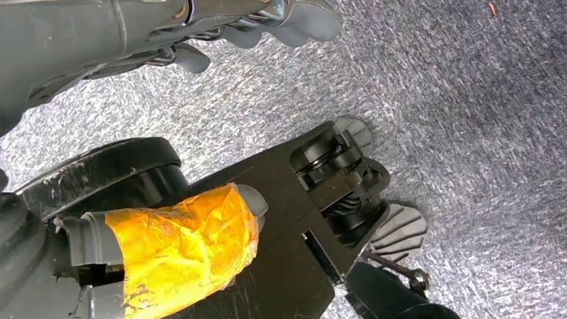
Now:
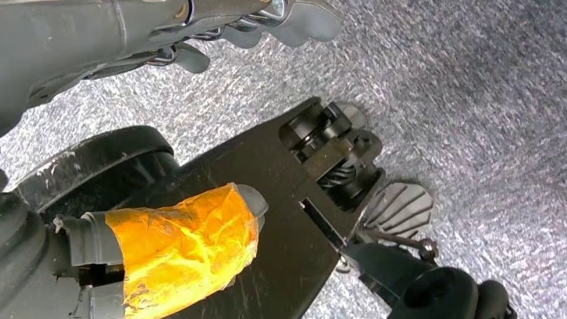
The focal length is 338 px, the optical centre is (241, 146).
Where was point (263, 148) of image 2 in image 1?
[273, 174]
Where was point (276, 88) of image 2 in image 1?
[287, 93]
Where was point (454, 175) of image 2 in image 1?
[452, 204]
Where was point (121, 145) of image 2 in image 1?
[130, 158]
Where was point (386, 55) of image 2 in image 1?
[401, 74]
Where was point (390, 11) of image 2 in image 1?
[411, 31]
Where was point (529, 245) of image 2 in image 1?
[516, 282]
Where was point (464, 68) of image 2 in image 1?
[478, 99]
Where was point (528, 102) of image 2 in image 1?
[537, 142]
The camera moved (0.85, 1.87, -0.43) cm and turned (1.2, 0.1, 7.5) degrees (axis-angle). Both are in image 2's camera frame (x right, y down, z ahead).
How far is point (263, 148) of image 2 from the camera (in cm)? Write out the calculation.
In image 1: (273, 174)
Lens distortion: small
With the camera's turn undone = (273, 174) rotated by (-1.2, -0.1, -7.5) degrees = (276, 177)
Parallax in y = 177 - 148 = 29 px
Pixels from centre = 177 - 146 = 31 px
Depth = (focal length * move down - pixels from centre * move ahead) / parallax = (338 * 1.87 - 31 * (-0.43)) / 29 = (632.06 - (-13.33)) / 29 = 645.39 / 29 = 22.3 cm
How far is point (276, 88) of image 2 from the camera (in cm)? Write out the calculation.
In image 1: (287, 93)
Lens distortion: small
With the camera's turn undone = (287, 93) rotated by (-1.2, -0.1, -7.5) degrees = (279, 95)
Parallax in y = 95 - 88 = 7 px, too small to triangulate
Estimated depth ~ 98.3 cm
